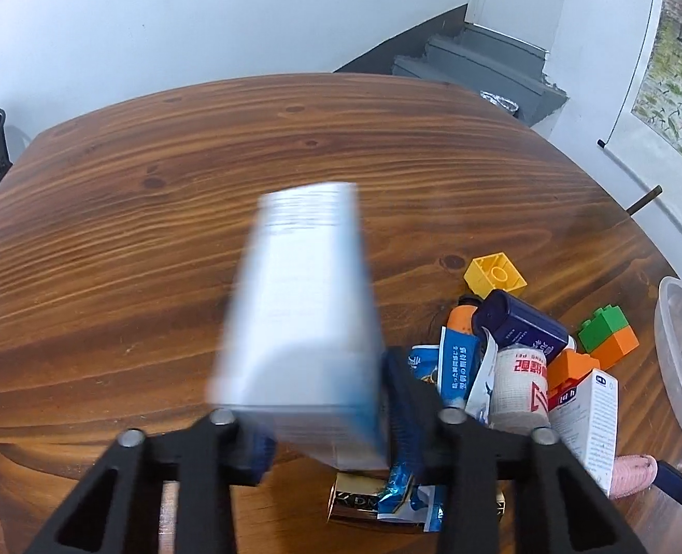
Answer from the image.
distance from camera to pixel [202, 118]? (Unit: cm) Round it. Write numbers in words.
Thirty-eight centimetres
Camera-to-pixel [532, 244] range? (Unit: cm) Round it. Write numbers in words.
Twenty-six centimetres
farther from camera: pixel [533, 60] than the wooden table seen at [132, 198]? Answer yes or no.
Yes
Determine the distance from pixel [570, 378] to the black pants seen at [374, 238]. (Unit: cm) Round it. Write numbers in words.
Not in view
